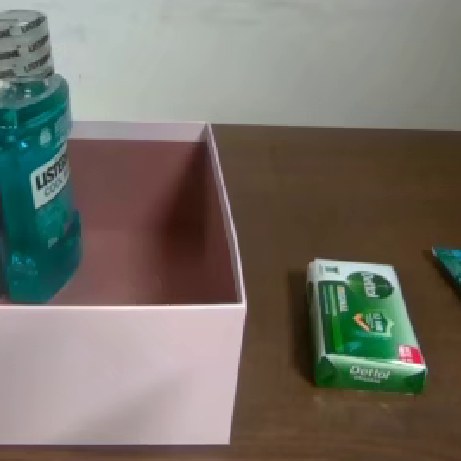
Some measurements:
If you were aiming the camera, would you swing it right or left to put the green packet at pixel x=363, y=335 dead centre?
Right

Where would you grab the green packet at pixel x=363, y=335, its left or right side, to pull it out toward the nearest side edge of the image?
Right

